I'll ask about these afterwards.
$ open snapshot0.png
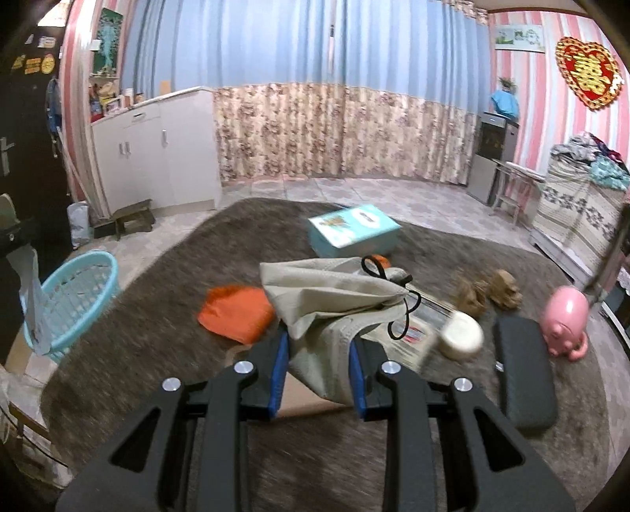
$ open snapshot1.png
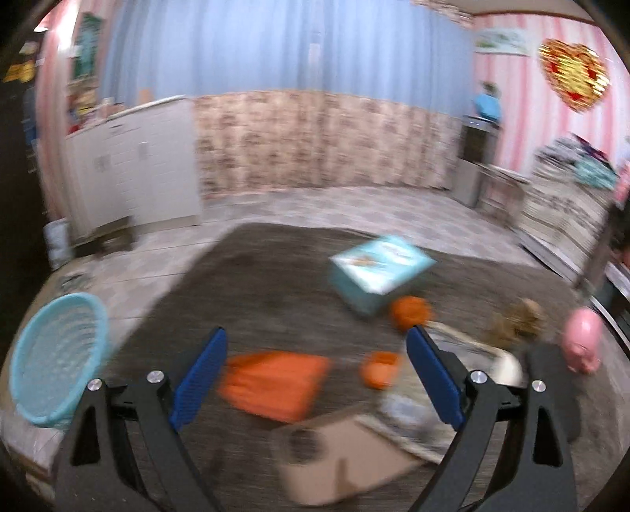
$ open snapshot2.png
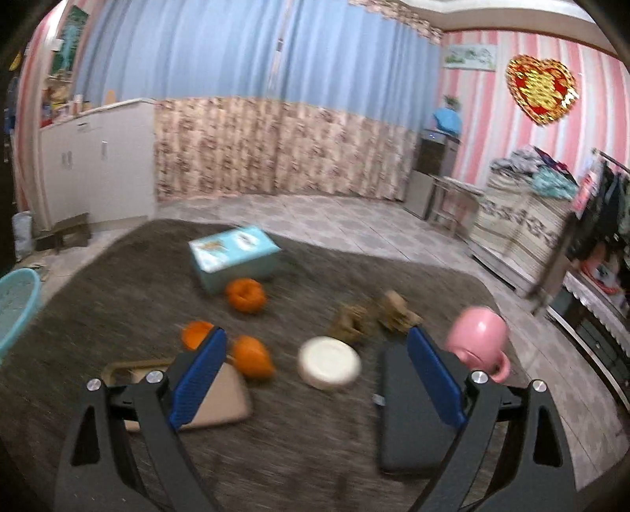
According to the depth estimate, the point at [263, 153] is 2131 mm from the camera.
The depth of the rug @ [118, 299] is 252 mm.
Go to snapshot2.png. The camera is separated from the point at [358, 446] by 165 mm.
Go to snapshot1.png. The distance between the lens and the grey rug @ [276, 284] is 323 mm.
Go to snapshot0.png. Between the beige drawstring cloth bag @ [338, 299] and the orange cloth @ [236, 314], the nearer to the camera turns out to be the beige drawstring cloth bag.
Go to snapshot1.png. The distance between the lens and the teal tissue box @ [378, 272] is 282 mm.
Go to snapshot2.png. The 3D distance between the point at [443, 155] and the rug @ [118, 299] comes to 2823 mm.
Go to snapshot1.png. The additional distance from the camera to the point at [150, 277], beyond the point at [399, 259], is 794 mm.
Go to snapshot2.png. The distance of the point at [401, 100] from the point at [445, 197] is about 1216 mm.
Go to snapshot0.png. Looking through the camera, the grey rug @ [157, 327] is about 231 mm away.
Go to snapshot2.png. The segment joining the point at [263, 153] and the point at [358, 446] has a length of 2346 mm.
